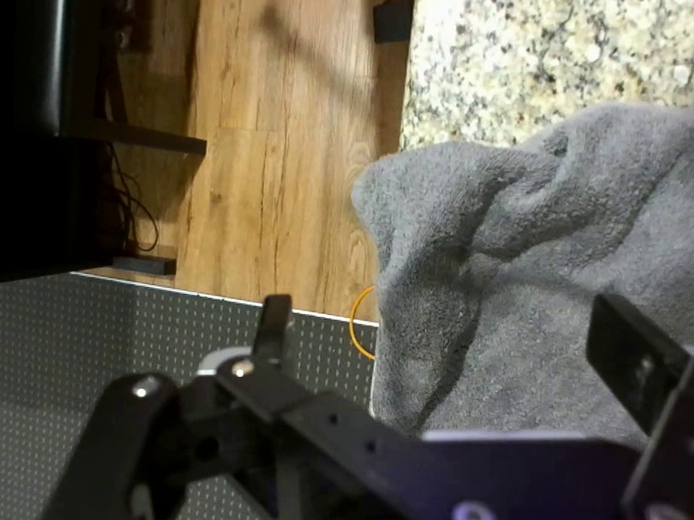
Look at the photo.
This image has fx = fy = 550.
Distance of the cloth seen at (549, 346) from the lens, in cm? Leave out the unit.
Answer: 36.1
How far is it from the spot at (436, 402) over to the speckled stone counter seen at (579, 53), in cm? Leave out the unit.
Answer: 26.2
distance camera the speckled stone counter seen at (579, 53)
Use cm. Leave out the unit.
Answer: 36.6
